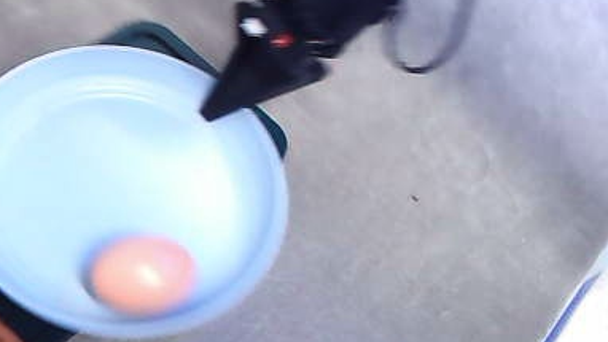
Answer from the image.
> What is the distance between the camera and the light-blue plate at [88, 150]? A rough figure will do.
roughly 50 centimeters
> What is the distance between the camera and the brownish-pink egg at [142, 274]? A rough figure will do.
roughly 42 centimeters
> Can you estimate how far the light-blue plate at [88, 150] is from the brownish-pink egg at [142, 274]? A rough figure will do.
roughly 12 centimeters
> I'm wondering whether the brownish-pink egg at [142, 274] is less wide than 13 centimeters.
yes
